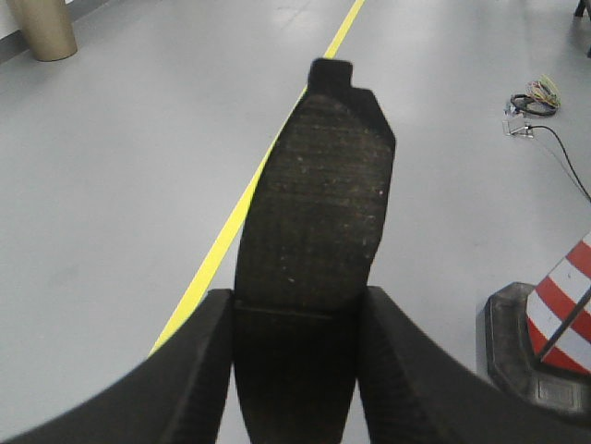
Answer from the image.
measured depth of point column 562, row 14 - 2.996 m.
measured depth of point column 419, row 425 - 0.072 m.
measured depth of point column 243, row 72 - 2.387 m.
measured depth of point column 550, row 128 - 2.002 m.
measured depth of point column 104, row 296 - 1.350 m.
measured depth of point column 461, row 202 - 1.661 m.
